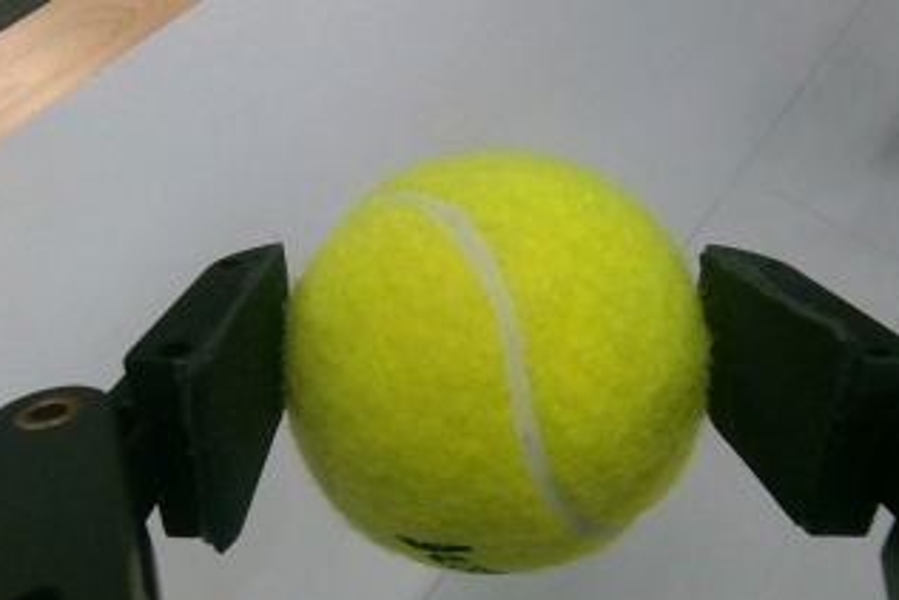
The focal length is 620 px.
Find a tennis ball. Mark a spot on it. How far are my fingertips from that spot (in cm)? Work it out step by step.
Where the fingertips would meet: at (479, 314), depth ≈ 10.8 cm
Tennis ball: at (496, 334), depth ≈ 6.4 cm
Ahead = object depth - fingertip depth = 6.4 - 10.8 = -4.4 cm
Right of the fingertips ≈ 0.0 cm
Down from the fingertips ≈ 0.4 cm
Straight-line distance = √(ahead² + right² + down²) = √((-4.4)² + 0.0² + 0.4²) = 4.4 cm
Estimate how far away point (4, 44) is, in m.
0.367
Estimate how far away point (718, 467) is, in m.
0.238
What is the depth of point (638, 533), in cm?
22.6
